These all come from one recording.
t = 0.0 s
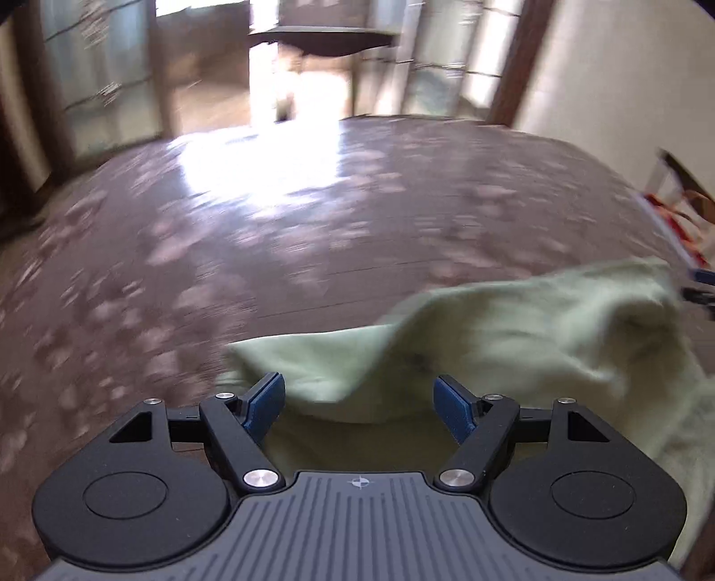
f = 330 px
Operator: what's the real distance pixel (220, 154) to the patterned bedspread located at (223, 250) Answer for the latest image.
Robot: Best guess: 207 millimetres.
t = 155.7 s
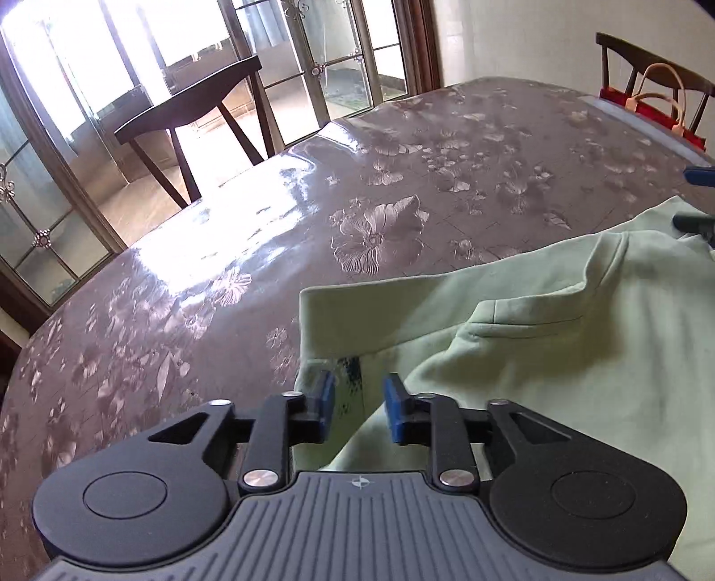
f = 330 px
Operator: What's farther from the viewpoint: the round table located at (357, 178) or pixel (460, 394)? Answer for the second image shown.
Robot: The round table located at (357, 178) sits farther back.
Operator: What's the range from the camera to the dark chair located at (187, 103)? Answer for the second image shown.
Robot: Depth: 758 millimetres.
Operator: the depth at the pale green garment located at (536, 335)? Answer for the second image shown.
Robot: The depth is 186 millimetres.
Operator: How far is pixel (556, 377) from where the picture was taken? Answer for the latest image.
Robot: 175 millimetres.
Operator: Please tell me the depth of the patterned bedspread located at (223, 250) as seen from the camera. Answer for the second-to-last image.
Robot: Around 319 millimetres.
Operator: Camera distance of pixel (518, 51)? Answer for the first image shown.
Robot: It's about 1743 millimetres away.
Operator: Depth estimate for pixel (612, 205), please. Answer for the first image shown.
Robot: 518 millimetres from the camera.
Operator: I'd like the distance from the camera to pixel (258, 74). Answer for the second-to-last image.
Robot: Maybe 2259 millimetres.
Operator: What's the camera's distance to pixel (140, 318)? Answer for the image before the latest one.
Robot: Pixel (140, 318) sits about 259 millimetres away.
